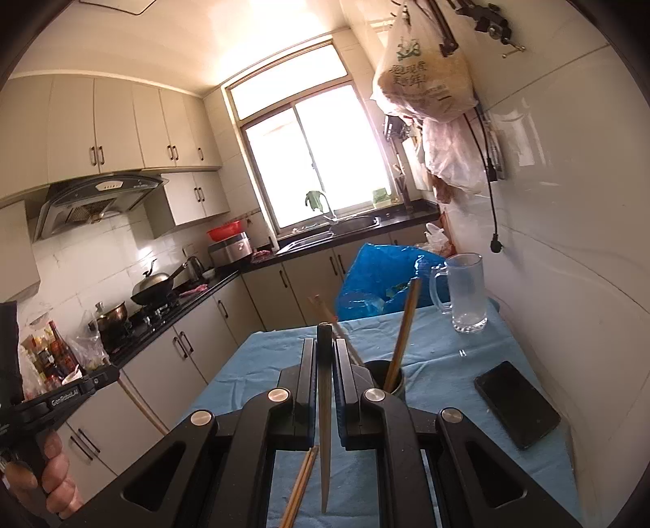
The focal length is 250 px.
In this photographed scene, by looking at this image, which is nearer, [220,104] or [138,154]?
[138,154]

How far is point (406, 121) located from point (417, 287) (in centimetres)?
79.4

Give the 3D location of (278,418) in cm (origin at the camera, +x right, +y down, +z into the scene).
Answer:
(-1.3, 4.2, 6.8)

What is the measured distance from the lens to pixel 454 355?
40.4cm

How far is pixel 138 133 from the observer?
113.2 cm

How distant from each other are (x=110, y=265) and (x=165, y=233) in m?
0.56

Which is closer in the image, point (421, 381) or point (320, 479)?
point (320, 479)

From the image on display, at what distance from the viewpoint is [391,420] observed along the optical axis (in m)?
0.06

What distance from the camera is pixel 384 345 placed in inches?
20.45

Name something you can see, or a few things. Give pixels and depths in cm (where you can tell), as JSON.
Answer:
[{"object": "dark holder cup", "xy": [399, 388], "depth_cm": 27.3}, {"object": "glass mug", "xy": [464, 292]}, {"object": "black phone", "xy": [516, 403], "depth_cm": 24.1}, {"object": "blue bag", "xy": [382, 280], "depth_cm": 88.3}]

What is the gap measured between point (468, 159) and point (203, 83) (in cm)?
241.8

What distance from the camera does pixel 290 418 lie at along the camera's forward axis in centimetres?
6.8

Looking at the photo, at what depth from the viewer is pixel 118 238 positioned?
1.31 meters

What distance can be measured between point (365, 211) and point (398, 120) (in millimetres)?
870

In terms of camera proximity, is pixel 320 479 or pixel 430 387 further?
pixel 430 387

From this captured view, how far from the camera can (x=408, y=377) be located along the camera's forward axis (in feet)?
1.32

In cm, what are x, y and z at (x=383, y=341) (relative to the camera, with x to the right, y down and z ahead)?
(14.1, 13.5, 53.3)

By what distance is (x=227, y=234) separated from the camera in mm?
2050
